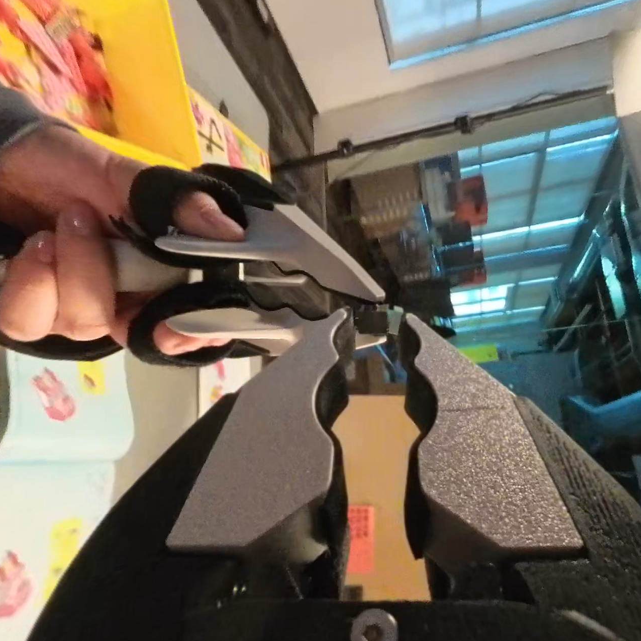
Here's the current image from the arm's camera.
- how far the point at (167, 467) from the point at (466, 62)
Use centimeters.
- My estimate is 402.4 cm.
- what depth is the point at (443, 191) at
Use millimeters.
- Close to 3832 mm.
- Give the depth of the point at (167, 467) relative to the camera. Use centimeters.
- Its depth is about 8.1 cm.
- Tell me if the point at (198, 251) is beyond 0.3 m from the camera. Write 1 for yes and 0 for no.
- 0
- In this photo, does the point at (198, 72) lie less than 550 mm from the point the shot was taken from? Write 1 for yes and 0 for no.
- 0
